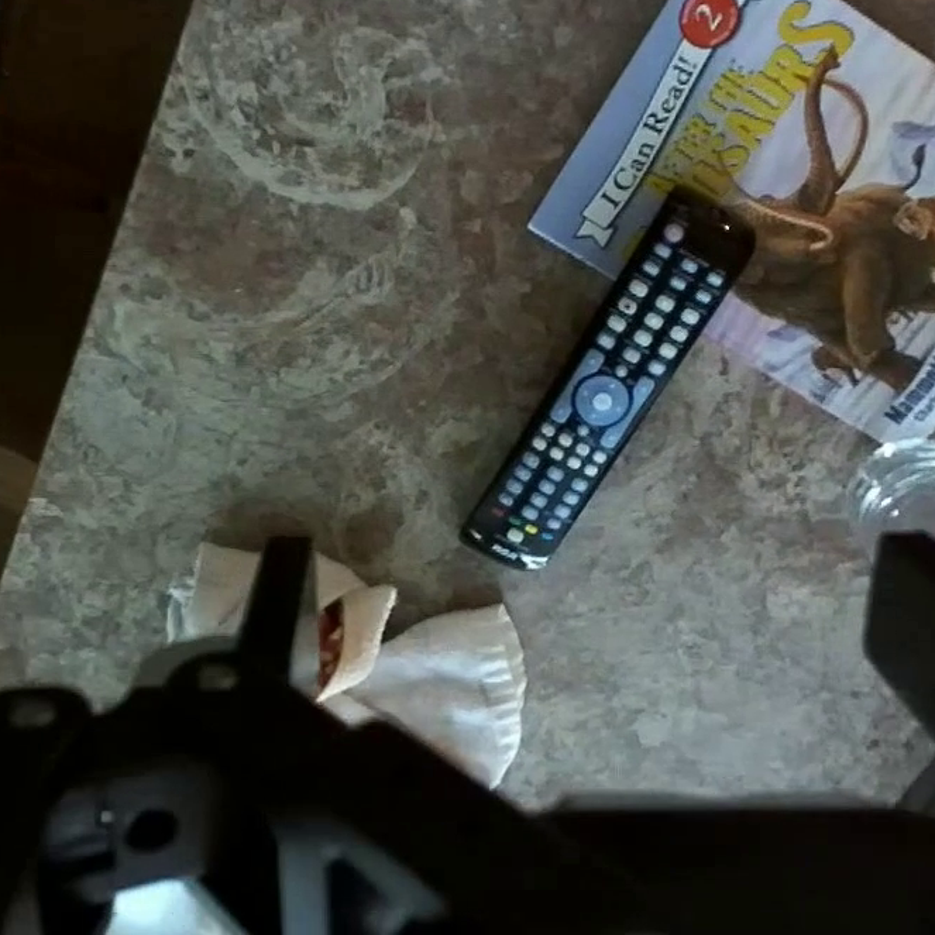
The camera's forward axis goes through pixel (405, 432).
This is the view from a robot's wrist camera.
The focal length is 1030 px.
Question: x, y, z in m of the magazine relative to the camera (x right, y down, z forward)?
Answer: (0.238, -0.099, 0.471)

Question: Express the location of the black remote control relative to the camera as a 3D vector in m, with the axes being x right, y down, z forward.
Answer: (0.128, -0.084, 0.456)

